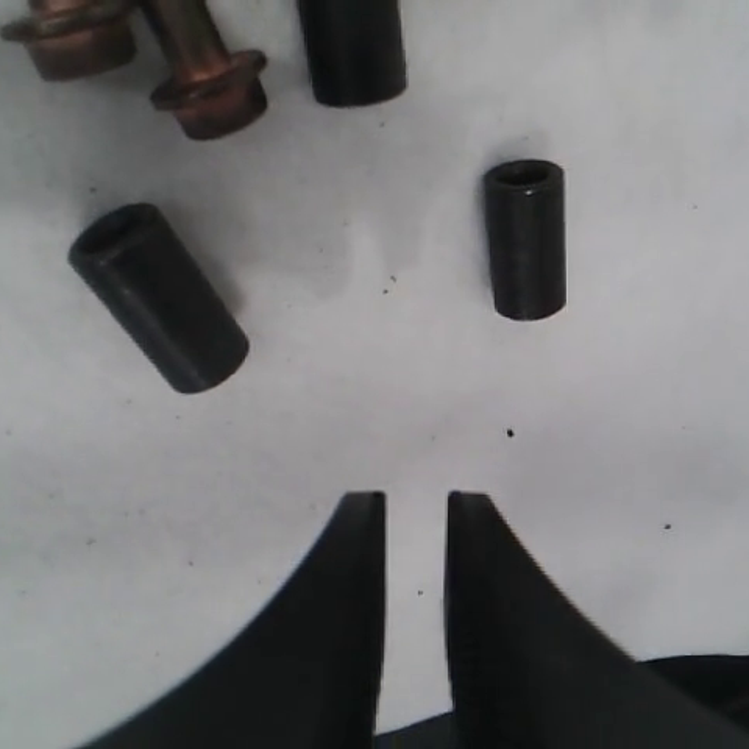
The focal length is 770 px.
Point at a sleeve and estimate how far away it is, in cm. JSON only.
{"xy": [350, 47], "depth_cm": 13.2}
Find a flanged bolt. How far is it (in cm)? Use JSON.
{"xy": [208, 88], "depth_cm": 12.4}
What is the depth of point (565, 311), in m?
0.203
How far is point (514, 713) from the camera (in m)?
0.064
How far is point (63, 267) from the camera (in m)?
0.141
